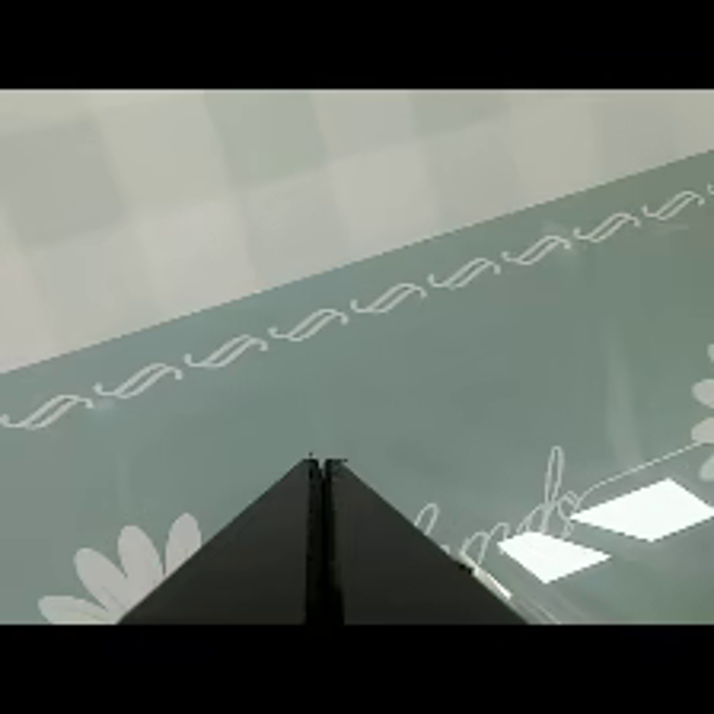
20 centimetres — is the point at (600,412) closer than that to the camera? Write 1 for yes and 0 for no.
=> 0
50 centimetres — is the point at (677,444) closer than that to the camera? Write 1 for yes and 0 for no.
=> 1
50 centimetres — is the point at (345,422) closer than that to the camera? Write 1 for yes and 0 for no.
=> 1
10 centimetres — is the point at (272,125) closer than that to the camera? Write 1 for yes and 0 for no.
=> 0
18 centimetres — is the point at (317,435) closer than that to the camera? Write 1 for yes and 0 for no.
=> 0
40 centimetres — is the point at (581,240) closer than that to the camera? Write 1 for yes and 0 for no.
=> 1
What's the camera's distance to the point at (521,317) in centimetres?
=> around 33.2 centimetres
